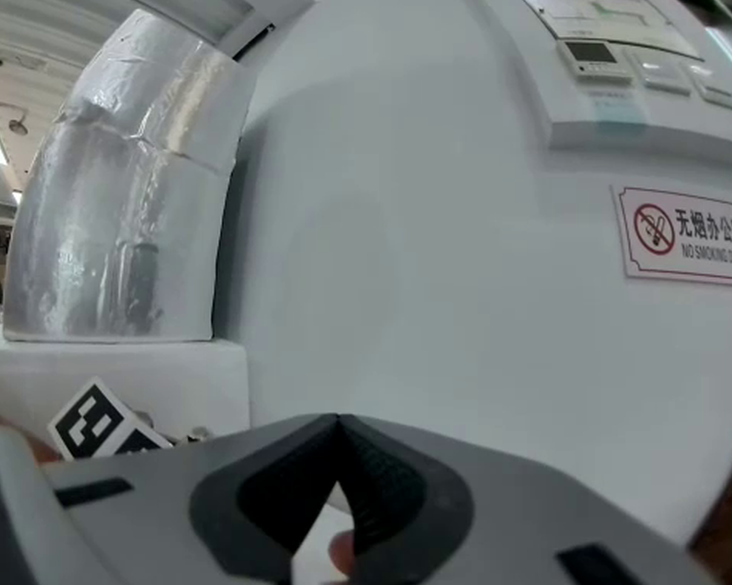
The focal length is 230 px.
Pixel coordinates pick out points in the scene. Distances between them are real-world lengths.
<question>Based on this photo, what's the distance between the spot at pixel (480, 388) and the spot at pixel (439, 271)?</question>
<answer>It comes to 150 millimeters.</answer>
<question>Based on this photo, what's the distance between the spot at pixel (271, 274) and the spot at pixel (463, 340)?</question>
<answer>It comes to 352 millimeters.</answer>
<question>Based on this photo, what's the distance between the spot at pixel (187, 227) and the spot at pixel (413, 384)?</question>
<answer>It comes to 453 millimeters.</answer>
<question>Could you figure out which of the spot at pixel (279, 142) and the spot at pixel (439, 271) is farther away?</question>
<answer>The spot at pixel (279, 142) is deeper.</answer>
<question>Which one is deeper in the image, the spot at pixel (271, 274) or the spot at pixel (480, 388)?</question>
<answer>That would be the spot at pixel (271, 274).</answer>
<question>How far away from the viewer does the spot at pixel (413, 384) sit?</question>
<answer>About 287 millimeters.</answer>
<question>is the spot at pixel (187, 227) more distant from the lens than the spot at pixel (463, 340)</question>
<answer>yes</answer>
